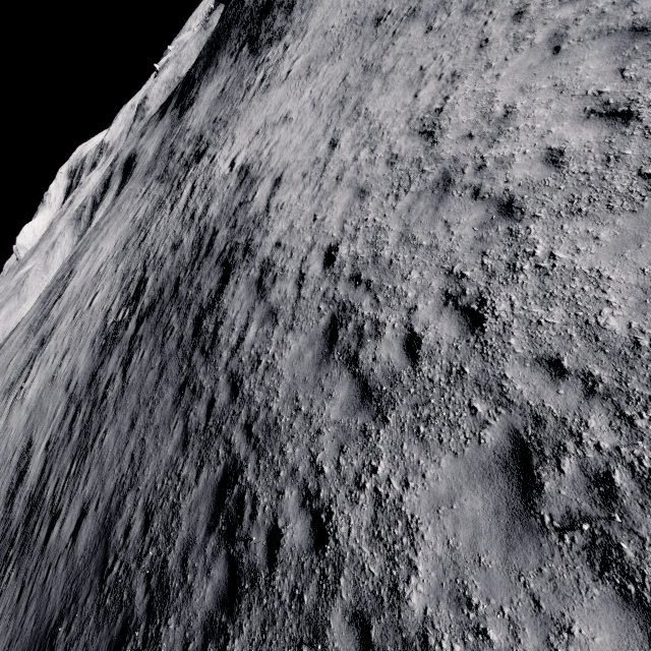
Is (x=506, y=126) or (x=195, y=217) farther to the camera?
(x=195, y=217)

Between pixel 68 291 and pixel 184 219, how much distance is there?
75.9 ft

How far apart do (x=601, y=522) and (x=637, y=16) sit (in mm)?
8871

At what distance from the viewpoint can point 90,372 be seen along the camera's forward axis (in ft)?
56.9

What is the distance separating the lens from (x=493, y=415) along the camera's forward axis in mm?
4293

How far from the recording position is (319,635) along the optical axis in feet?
14.6

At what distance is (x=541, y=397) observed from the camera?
4051mm

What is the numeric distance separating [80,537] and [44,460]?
28.7 feet

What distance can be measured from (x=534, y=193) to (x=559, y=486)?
460cm

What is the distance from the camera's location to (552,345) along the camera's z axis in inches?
167

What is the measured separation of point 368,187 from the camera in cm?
884

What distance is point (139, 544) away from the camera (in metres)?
8.16

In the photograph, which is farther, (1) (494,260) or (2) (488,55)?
(2) (488,55)

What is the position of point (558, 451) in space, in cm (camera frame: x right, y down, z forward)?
(266, 143, 371)

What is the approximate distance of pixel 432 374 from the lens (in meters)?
5.10

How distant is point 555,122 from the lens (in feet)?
19.9

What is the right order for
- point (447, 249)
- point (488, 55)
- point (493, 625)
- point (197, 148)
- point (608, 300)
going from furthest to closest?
point (197, 148) → point (488, 55) → point (447, 249) → point (608, 300) → point (493, 625)

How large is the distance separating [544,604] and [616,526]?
3.45 feet

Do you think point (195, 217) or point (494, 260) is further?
point (195, 217)

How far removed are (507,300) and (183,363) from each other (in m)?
9.71

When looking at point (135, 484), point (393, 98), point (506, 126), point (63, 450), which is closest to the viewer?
point (506, 126)

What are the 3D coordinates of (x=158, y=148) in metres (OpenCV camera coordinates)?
(-25.96, -27.54, 50.50)

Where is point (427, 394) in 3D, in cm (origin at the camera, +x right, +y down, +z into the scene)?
(157, 106, 501)
